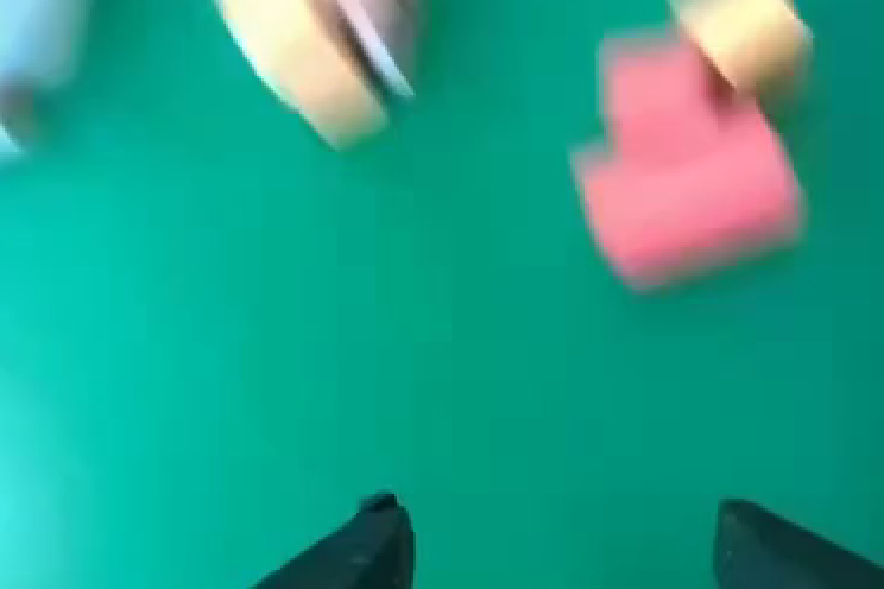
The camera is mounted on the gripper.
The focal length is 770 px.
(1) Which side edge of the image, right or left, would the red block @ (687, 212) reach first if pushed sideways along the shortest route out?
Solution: right
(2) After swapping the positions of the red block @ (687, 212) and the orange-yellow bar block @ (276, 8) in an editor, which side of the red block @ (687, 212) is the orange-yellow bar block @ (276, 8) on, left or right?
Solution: right
